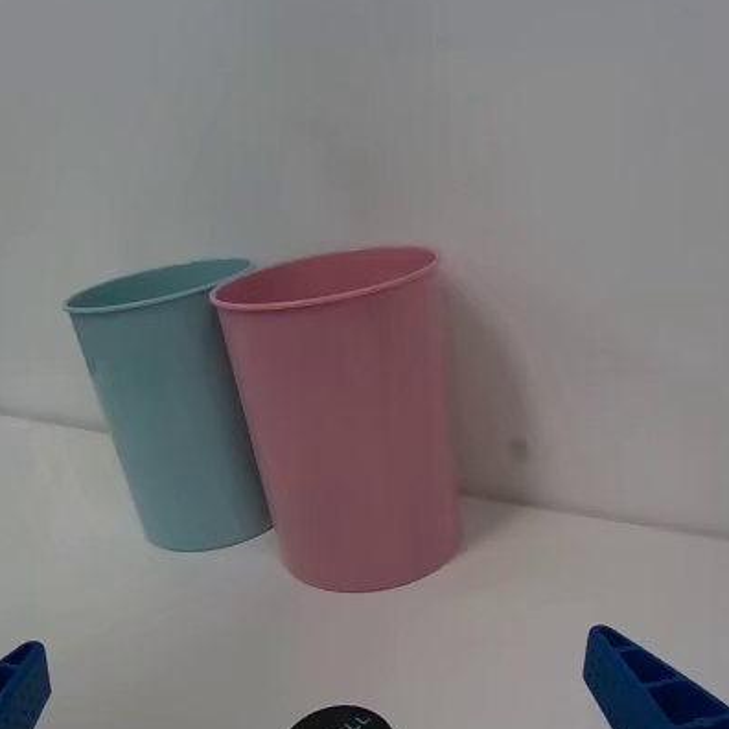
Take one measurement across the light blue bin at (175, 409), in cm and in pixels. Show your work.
Physical size ≈ 26.4 cm
Edge pixels: (156, 270), (207, 549)
Size in the image = √((207 - 156)² + (549 - 270)²) = 284 px
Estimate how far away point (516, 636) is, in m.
0.46
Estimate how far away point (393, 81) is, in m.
0.52
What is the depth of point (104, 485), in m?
0.79
